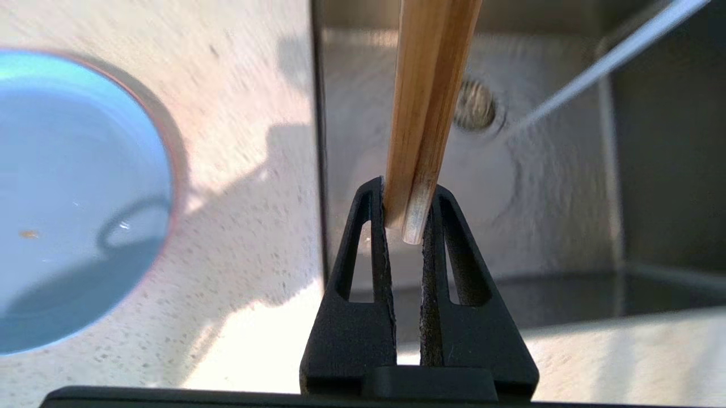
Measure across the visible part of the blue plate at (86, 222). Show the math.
True size ≈ 18.3 cm
Opposite edges: (86, 67), (86, 326)
Size in pixels = 326 - 67 = 259 px
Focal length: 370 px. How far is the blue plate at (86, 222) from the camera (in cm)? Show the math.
Distance = focal length × true size / size in pixels = 370 × 18.3 / 259 = 26.1 cm
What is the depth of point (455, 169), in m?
0.579
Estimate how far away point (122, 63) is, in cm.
27.9
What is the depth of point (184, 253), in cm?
28.0
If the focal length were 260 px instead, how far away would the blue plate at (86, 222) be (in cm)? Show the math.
Distance = focal length × true size / size in pixels = 260 × 18.3 / 259 = 18.4 cm
